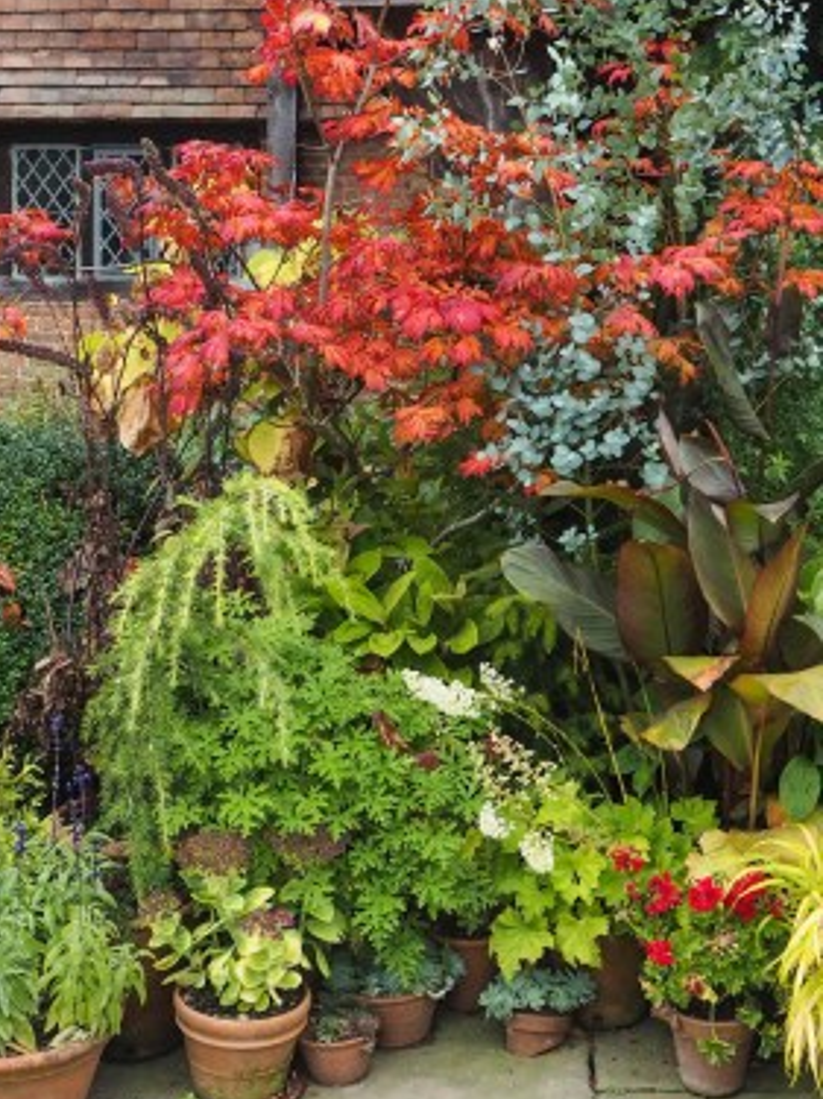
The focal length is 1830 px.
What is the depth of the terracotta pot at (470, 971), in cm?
490.6
